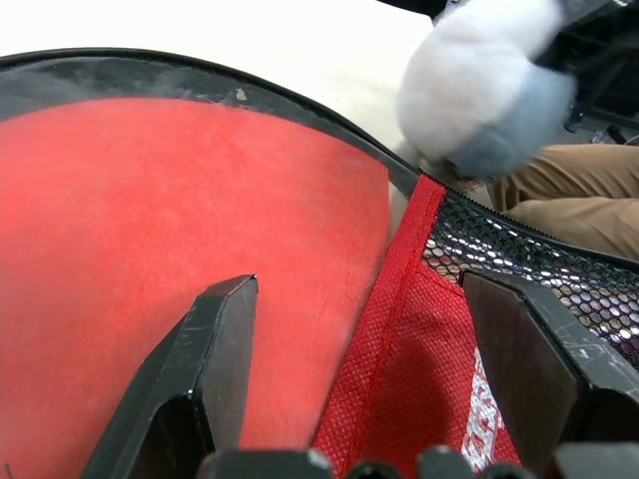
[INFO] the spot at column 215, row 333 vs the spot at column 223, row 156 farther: the spot at column 223, row 156
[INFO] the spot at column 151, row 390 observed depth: 6.0 cm
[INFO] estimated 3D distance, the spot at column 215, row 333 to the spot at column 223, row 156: 9.5 cm
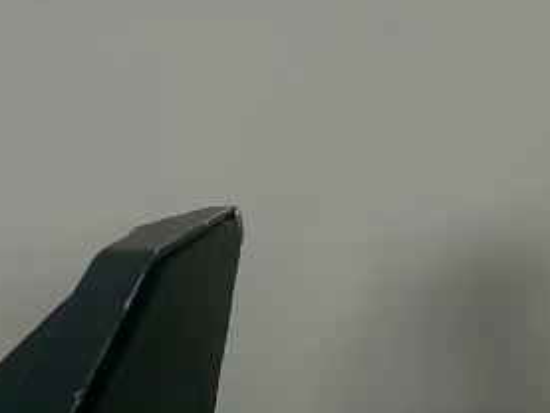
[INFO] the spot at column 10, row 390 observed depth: 6.6 cm
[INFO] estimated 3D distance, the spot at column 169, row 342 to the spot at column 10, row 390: 1.6 cm
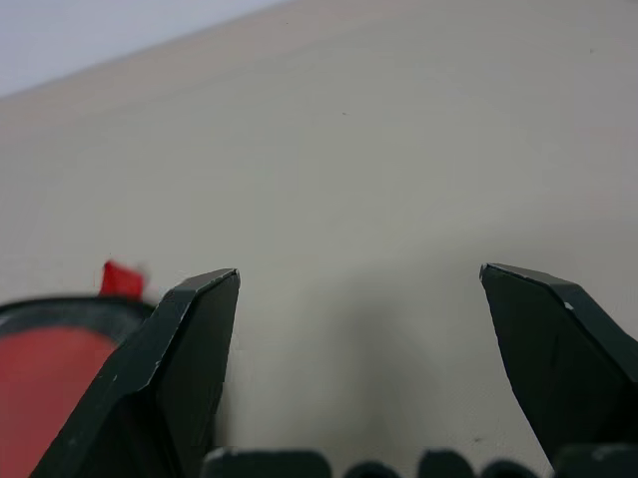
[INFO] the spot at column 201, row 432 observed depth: 7.1 cm
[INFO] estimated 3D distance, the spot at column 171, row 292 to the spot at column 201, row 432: 2.6 cm
